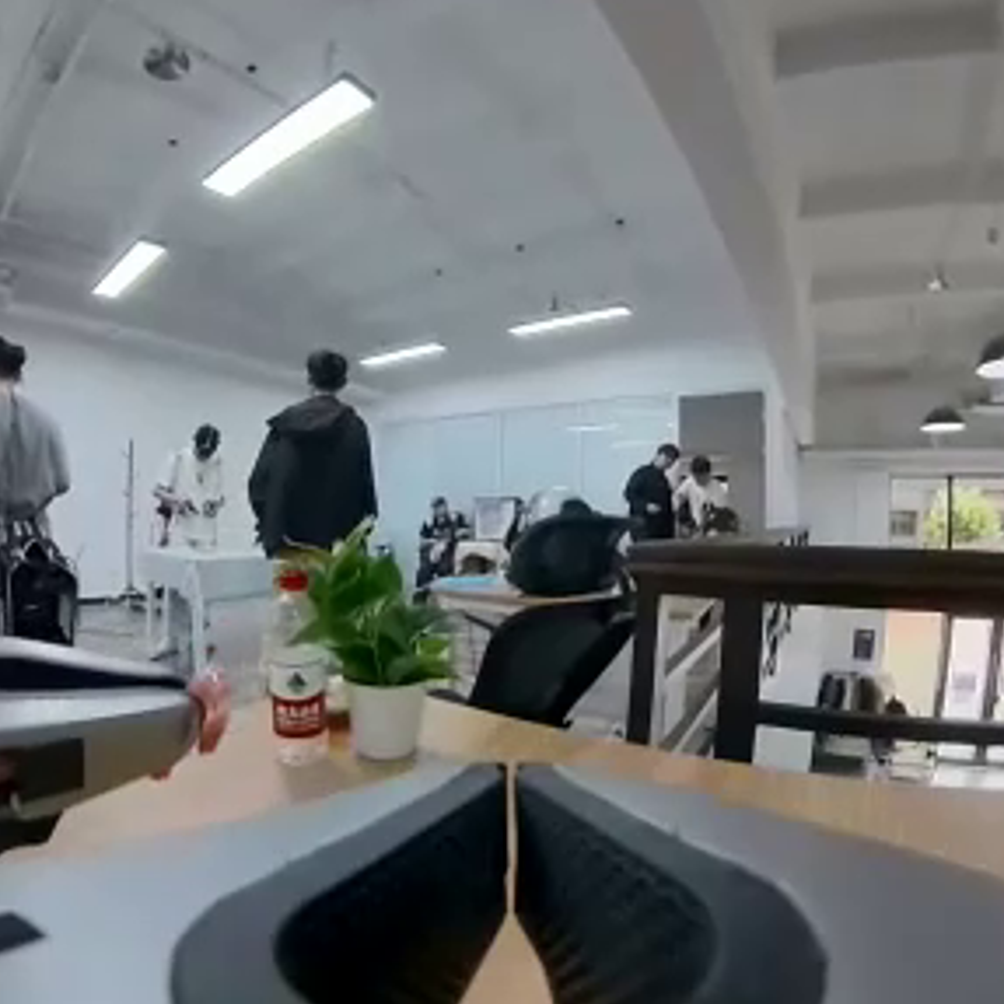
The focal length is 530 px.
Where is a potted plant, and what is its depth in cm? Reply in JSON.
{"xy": [393, 648], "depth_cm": 59.8}
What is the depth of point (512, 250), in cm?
495.3
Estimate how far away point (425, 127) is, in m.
3.188
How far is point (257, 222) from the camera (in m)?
4.229
